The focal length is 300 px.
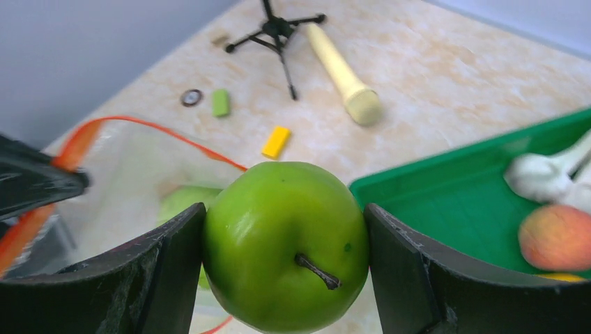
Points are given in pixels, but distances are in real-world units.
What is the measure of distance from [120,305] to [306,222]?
6.6cm

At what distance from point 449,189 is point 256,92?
0.34 m

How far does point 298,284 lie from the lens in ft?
0.37

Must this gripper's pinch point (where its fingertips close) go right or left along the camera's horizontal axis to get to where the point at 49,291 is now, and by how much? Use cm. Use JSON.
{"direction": "left", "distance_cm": 3.6}

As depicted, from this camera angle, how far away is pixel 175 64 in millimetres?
592

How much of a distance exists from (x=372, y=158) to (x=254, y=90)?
0.24 m

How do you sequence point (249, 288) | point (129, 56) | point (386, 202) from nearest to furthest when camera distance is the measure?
point (249, 288) → point (386, 202) → point (129, 56)

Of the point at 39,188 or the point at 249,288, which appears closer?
the point at 249,288

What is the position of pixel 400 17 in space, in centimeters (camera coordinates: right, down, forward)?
(18.8, -27.2, 53.7)

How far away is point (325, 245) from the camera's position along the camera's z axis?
0.383 ft

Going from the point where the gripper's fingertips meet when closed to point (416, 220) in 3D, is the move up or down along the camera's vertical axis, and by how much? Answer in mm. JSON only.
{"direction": "down", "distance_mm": 42}

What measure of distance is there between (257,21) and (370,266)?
1.951ft

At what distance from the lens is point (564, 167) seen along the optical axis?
1.095 feet

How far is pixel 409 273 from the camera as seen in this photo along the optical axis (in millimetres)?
91

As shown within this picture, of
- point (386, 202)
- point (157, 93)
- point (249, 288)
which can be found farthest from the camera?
point (157, 93)

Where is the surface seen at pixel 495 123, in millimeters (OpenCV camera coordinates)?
(273, -62, 407)

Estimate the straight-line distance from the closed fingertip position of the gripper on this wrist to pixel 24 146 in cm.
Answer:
18.0

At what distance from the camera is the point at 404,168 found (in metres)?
0.33

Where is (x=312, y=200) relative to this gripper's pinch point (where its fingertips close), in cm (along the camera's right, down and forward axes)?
(1.1, -0.8, -3.0)

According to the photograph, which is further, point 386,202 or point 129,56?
point 129,56

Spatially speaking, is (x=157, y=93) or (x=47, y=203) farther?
(x=157, y=93)

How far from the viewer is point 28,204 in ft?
0.62

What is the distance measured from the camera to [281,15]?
0.60 m

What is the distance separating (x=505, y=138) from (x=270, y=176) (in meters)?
0.32

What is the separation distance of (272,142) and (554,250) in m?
0.34

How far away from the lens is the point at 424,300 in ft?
0.27

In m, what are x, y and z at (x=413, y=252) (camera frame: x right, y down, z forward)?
(0.035, 0.025, 0.088)
